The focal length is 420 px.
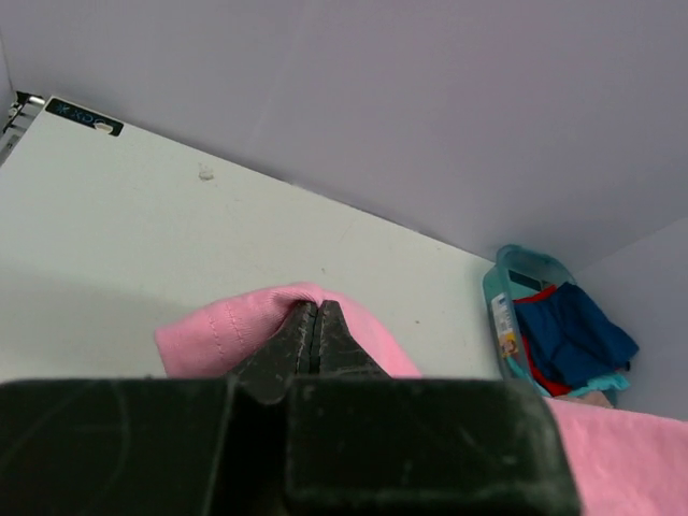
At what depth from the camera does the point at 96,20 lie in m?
0.58

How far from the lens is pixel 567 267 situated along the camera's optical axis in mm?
1005

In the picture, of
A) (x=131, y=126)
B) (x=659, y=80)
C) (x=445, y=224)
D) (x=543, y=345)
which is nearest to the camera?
(x=659, y=80)

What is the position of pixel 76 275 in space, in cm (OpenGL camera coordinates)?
(-35.2, -1.9, -56.8)

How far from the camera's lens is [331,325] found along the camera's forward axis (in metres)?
0.12

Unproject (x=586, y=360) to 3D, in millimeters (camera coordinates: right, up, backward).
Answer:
(492, -193, -821)

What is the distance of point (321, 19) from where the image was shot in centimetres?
56.8

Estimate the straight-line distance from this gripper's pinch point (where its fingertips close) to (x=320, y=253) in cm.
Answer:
62.8

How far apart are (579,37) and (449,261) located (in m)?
0.48

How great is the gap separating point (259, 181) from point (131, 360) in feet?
1.29

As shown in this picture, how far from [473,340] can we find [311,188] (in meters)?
0.44

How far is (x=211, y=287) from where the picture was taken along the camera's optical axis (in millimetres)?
646

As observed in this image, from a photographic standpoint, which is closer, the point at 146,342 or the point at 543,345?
the point at 146,342

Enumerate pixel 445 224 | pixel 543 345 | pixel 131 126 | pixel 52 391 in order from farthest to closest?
pixel 445 224
pixel 543 345
pixel 131 126
pixel 52 391

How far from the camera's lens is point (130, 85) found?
0.67 meters

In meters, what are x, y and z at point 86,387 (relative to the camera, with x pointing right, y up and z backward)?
(-0.021, -0.010, -0.035)

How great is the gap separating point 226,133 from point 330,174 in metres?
0.20

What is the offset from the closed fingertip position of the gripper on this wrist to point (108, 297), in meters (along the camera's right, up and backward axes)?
(-0.306, -0.031, -0.424)

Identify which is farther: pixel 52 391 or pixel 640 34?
pixel 640 34

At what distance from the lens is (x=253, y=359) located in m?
0.09

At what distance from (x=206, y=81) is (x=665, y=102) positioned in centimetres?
71.1

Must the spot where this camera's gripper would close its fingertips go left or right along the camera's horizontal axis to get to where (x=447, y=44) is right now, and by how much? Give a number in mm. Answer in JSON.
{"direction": "right", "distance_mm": 163}

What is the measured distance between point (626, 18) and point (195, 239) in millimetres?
680

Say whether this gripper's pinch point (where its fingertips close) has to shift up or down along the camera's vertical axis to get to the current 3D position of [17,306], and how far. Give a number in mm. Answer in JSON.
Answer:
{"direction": "down", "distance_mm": 39}

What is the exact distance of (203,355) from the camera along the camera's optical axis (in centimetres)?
14.8

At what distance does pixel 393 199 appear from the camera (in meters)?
0.86

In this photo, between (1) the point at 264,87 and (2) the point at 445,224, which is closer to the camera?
(1) the point at 264,87
